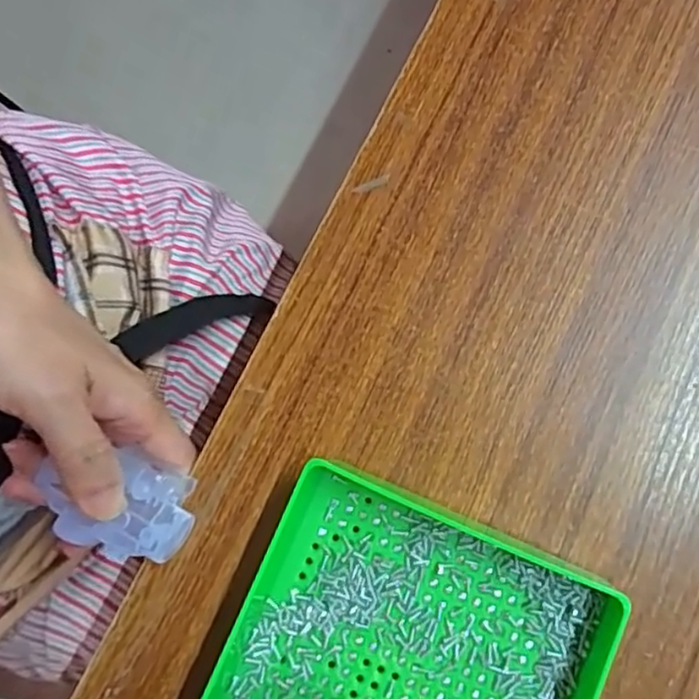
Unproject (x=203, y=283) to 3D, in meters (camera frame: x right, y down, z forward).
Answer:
(-0.092, -0.046, 0.439)

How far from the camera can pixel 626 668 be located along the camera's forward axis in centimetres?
27.5

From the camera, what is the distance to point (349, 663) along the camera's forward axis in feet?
0.94

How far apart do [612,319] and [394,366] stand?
0.365 ft

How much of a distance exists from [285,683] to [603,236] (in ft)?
0.83

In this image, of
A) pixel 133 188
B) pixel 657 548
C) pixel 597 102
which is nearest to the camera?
pixel 657 548

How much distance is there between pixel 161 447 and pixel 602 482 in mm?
209

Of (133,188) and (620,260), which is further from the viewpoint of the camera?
(133,188)

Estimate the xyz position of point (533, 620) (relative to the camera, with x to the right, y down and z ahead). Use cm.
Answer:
(8.3, 11.9, 27.3)

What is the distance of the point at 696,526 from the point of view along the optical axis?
27.3cm

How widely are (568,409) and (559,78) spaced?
177mm

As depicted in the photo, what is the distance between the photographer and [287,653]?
29.3 centimetres

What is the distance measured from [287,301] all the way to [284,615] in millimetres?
146

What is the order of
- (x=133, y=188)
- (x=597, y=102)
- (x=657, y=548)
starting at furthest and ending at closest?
(x=133, y=188) > (x=597, y=102) > (x=657, y=548)

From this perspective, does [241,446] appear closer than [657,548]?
No

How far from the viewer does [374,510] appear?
295mm

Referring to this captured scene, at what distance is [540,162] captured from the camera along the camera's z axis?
1.014ft

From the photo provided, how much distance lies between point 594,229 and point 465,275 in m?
0.07

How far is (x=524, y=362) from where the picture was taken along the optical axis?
0.983 feet

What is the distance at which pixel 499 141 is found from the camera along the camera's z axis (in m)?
0.31

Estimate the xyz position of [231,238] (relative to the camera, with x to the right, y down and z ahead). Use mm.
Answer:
(-78, -80, 459)

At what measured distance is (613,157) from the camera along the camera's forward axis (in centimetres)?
30.2
